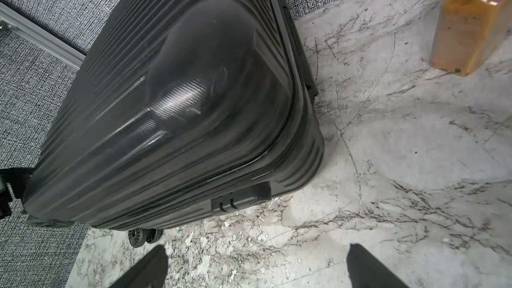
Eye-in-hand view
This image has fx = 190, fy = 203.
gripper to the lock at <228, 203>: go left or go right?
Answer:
left
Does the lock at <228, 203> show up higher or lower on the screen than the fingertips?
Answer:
higher
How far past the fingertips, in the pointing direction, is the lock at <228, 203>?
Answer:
11.3 cm
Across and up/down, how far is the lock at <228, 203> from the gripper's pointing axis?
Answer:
left by 3.7 cm, then down by 6.8 cm
